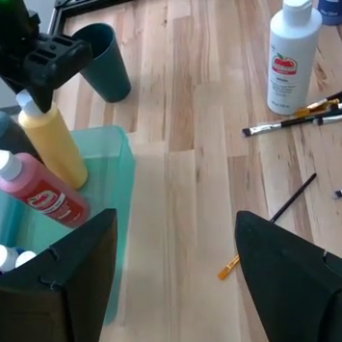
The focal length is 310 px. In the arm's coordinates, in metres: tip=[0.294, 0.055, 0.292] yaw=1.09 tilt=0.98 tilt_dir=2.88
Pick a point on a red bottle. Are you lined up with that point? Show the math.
Red bottle: pixel (38, 193)
Going straight down, the gripper lands at: (242, 334)
Gap right in the image ≈ -0.191 m
Gap up in the image ≈ 0.132 m
Image right, in the arm's axes = (cos(yaw), sin(yaw)) = (cos(1.09), sin(1.09)) = (0.462, 0.887)
Image up, in the arm's axes = (-sin(yaw), cos(yaw)) = (-0.887, 0.462)
Move = gap right × image right + gap up × image up = -0.191 × (0.462, 0.887) + 0.132 × (-0.887, 0.462) = (-0.205, -0.108) m
Target = tip + move = (0.294, 0.055) + (-0.205, -0.108) = (0.089, -0.053) m
Length of the move = √((-0.205)² + (-0.108)²) = 0.232 m
Lined up (within 0.02 m)? 0.232 ≥ 0.02, so no
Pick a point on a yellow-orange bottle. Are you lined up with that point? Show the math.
Yellow-orange bottle: pixel (57, 145)
Going straight down, the gripper lands at: (242, 334)
Gap right in the image ≈ -0.189 m
Gap up in the image ≈ 0.211 m
Image right, in the arm's axes = (cos(yaw), sin(yaw)) = (cos(1.09), sin(1.09)) = (0.462, 0.887)
Image up, in the arm's axes = (-sin(yaw), cos(yaw)) = (-0.887, 0.462)
Move = gap right × image right + gap up × image up = -0.189 × (0.462, 0.887) + 0.211 × (-0.887, 0.462) = (-0.274, -0.070) m
Target = tip + move = (0.294, 0.055) + (-0.274, -0.070) = (0.020, -0.015) m
Length of the move = √((-0.274)² + (-0.070)²) = 0.283 m
Lined up (within 0.02 m)? 0.283 ≥ 0.02, so no
